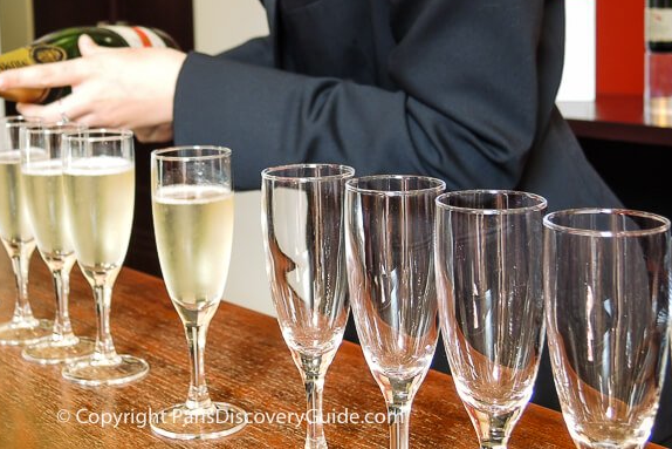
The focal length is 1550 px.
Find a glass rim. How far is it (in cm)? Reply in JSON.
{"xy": [602, 232], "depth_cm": 66.3}
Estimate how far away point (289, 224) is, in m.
0.764
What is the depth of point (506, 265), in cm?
69.2
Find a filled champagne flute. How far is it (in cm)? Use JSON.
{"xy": [194, 271], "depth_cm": 83.3}
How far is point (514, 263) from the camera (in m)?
0.692
